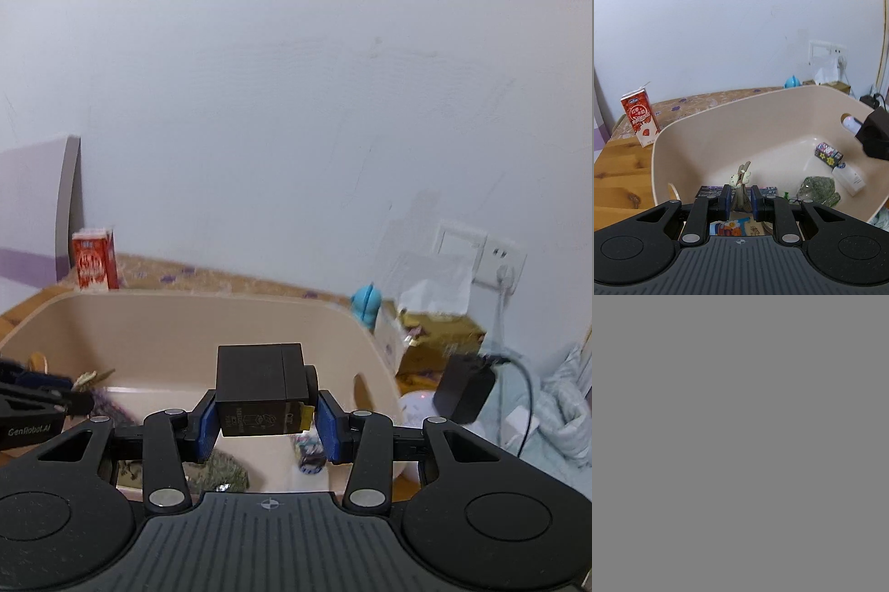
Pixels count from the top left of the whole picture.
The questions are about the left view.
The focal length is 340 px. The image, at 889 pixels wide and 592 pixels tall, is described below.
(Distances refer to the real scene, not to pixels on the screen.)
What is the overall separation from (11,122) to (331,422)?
3.836 feet

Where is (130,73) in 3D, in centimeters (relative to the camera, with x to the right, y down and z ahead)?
(-33.5, -48.2, 54.6)

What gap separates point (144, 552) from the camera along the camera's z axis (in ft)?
0.122

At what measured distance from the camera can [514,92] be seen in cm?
40.5

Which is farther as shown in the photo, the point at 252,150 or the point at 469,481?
the point at 252,150

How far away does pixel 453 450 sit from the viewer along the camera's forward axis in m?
0.081

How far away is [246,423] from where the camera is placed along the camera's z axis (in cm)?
12.6

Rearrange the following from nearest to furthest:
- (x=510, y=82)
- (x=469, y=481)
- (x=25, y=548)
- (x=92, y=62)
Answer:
(x=25, y=548)
(x=469, y=481)
(x=510, y=82)
(x=92, y=62)

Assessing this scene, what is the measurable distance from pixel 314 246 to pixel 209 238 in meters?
0.212

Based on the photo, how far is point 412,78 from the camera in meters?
0.451

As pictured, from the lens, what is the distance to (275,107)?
0.527 metres

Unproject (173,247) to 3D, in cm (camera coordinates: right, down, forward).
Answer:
(-25.7, -10.6, 68.4)

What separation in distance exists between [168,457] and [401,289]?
0.421m

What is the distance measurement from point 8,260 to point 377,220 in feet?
3.163

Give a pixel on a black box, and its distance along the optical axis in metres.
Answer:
[261,386], 0.127 metres

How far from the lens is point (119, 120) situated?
1.956 feet

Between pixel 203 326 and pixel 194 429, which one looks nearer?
pixel 194 429

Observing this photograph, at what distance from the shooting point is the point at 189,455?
0.295ft
